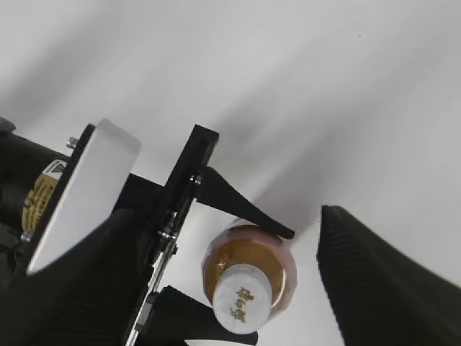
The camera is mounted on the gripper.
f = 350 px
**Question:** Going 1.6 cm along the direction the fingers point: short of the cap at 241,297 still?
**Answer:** Yep.

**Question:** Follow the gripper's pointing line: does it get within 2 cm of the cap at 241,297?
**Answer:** Nope.

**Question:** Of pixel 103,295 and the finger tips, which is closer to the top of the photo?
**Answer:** The finger tips.

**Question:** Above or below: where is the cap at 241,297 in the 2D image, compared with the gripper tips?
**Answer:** Below.

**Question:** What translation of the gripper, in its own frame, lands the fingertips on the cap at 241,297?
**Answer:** Right by 0.7 cm, down by 6.0 cm, forward by 3.1 cm.

